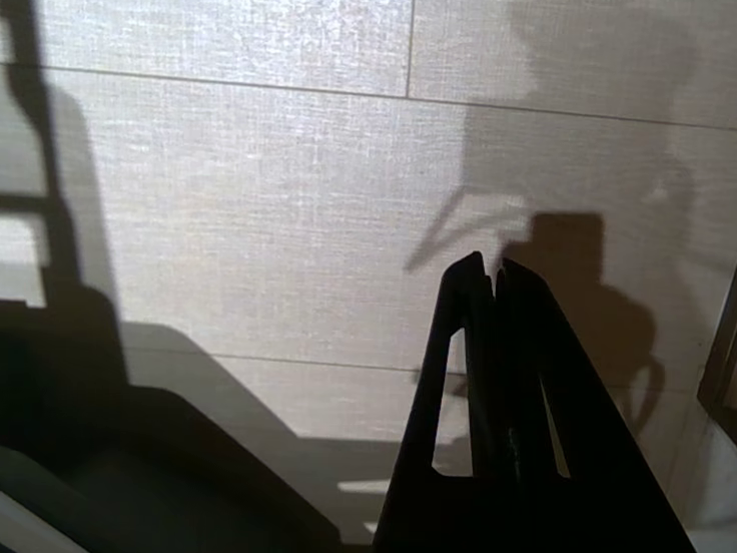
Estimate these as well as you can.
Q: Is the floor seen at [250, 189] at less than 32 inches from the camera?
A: Yes.
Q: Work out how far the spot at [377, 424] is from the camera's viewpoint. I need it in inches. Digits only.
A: 20.0
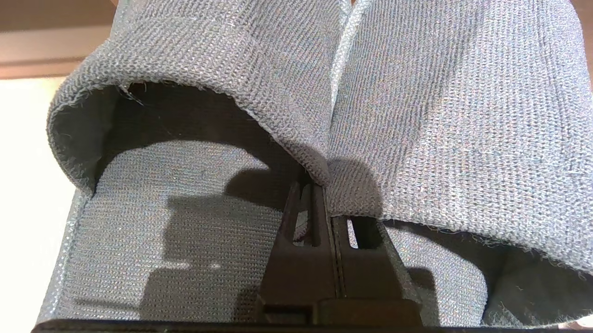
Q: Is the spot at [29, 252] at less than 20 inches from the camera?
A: No.
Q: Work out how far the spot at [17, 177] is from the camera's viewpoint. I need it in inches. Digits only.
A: 27.6
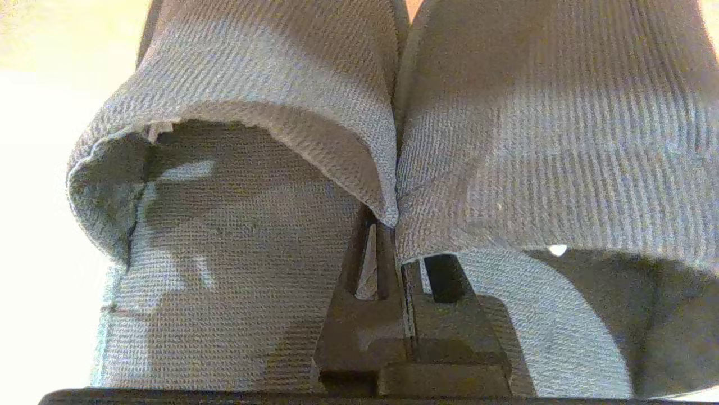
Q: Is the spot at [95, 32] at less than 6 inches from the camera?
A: No.
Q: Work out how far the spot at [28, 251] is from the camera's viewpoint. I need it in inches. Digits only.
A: 7.3
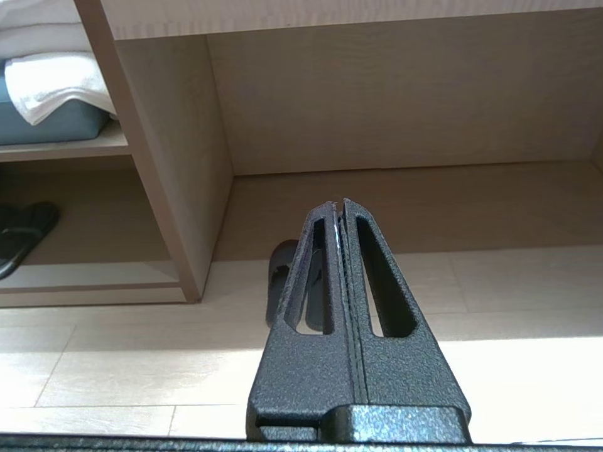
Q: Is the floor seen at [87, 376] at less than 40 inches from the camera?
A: Yes.
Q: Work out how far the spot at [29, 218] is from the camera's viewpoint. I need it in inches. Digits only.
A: 42.4
